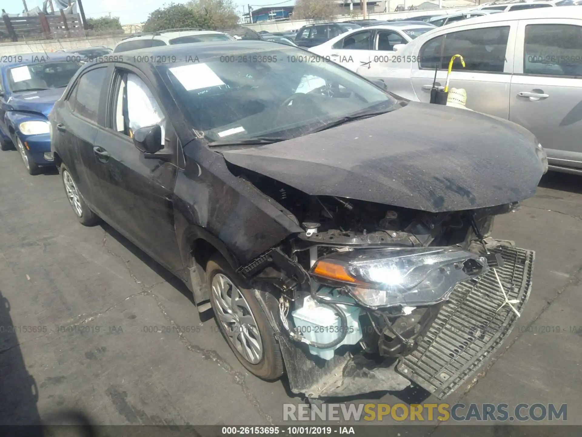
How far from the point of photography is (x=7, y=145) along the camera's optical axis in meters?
8.58

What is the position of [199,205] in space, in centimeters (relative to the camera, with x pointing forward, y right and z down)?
(248, -50, -7)

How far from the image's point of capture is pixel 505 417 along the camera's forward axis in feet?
7.67

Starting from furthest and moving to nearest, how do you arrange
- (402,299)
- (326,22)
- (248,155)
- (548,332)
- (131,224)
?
(326,22) > (131,224) > (548,332) > (248,155) > (402,299)

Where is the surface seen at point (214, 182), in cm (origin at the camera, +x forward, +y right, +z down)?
(241, -41, -19)

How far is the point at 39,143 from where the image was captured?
6273 mm

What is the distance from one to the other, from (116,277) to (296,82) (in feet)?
7.37

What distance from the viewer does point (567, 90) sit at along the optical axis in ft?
14.0

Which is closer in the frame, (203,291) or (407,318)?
(407,318)

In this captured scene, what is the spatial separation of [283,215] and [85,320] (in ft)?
6.88

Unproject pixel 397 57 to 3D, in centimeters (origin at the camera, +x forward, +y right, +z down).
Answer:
(581, 137, -206)

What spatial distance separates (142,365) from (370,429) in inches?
58.3

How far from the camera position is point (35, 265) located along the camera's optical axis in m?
4.23

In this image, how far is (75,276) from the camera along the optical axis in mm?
3992

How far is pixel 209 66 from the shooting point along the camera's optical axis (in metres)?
3.11

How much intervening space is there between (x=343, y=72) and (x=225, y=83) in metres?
1.21

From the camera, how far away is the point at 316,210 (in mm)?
2256

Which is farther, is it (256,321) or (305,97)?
(305,97)

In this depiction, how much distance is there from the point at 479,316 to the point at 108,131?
2861 mm

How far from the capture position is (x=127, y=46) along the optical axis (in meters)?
11.2

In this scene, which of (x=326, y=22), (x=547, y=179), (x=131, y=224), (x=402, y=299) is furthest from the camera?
(x=326, y=22)

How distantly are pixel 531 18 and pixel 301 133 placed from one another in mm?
3317

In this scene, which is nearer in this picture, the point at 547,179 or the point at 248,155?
the point at 248,155
